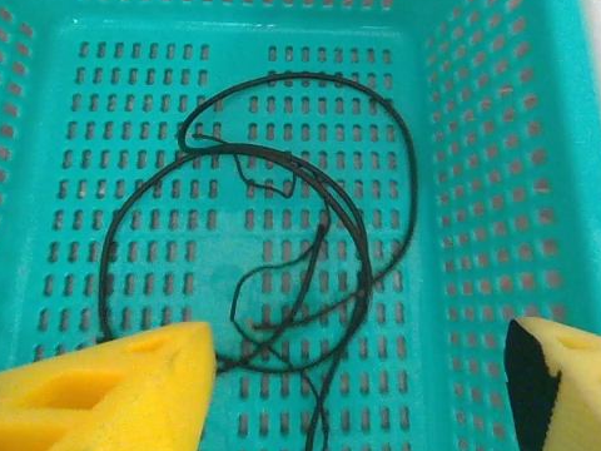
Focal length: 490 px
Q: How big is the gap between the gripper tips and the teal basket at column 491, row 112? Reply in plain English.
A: Around 134 millimeters to the teal basket at column 491, row 112.
